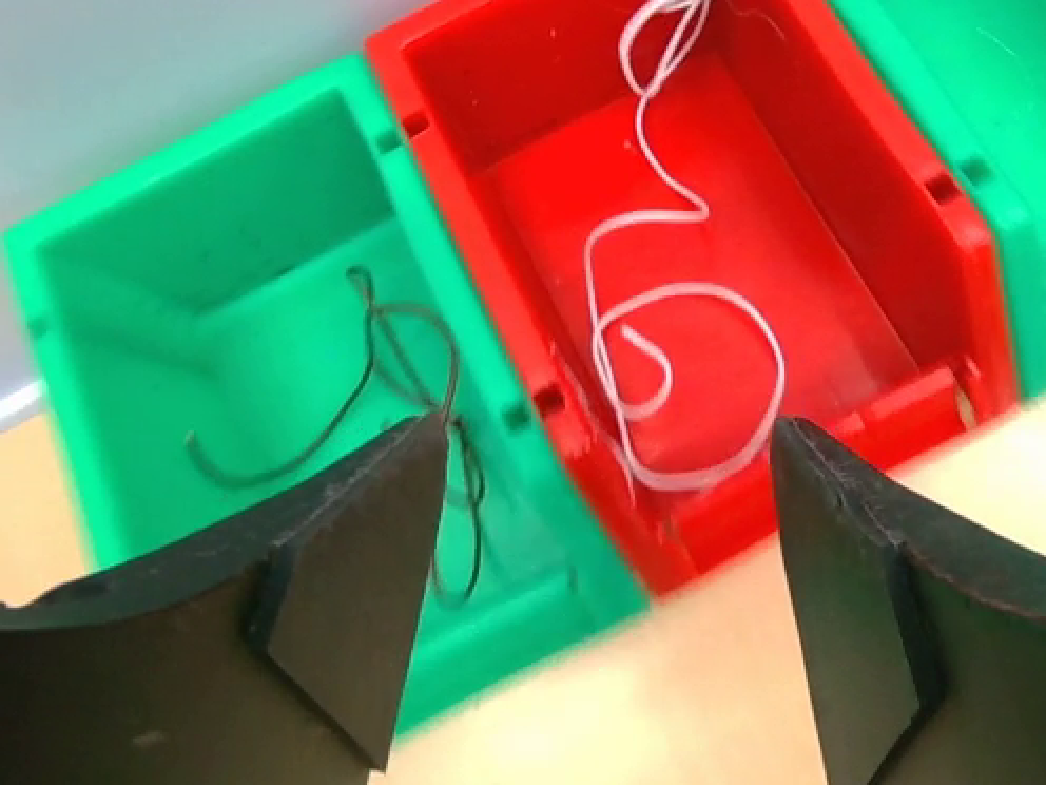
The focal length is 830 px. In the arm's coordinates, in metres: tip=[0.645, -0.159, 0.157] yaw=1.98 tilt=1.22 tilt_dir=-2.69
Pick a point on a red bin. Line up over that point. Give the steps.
Red bin: pixel (840, 224)
Where the gripper would land: (659, 498)
Offset right in the picture ≈ 0.059 m
Offset up in the picture ≈ 0.092 m
Picture right, in the arm's axes = (cos(yaw), sin(yaw)) = (cos(1.98), sin(1.98)) = (-0.398, 0.917)
Picture up, in the arm's axes = (-sin(yaw), cos(yaw)) = (-0.917, -0.398)
Move = offset right · picture right + offset up · picture up = 0.059 · (-0.398, 0.917) + 0.092 · (-0.917, -0.398) = (-0.108, 0.017) m
Target = tip + move = (0.645, -0.159) + (-0.108, 0.017) = (0.537, -0.142) m
Distance to move = √((-0.108)² + 0.017²) = 0.109 m
Already lined up (within 0.02 m)? 0.109 ≥ 0.02, so no
